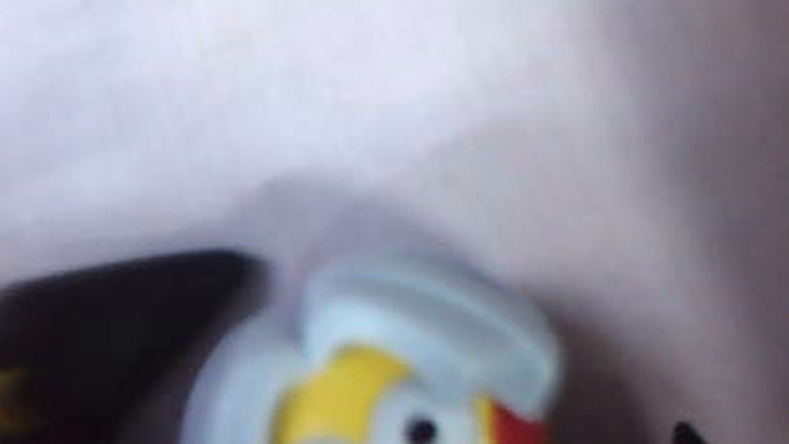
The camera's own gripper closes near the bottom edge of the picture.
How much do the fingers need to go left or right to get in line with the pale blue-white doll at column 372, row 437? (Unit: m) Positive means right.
-0.003

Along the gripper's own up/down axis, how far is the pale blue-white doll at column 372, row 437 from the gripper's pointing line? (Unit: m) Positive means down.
-0.004

